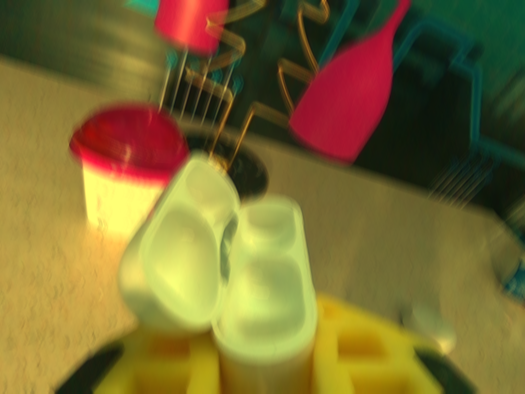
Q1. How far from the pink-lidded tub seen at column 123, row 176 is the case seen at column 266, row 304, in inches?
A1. 8.6

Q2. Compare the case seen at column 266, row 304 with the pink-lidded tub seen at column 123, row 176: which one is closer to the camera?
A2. case

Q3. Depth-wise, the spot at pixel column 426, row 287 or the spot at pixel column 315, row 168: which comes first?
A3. spot at pixel column 426, row 287

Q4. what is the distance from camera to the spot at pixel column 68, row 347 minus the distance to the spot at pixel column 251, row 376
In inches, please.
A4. 6.8

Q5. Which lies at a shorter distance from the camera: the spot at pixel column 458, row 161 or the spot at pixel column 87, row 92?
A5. spot at pixel column 87, row 92

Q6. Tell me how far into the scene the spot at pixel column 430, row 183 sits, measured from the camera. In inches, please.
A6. 28.4

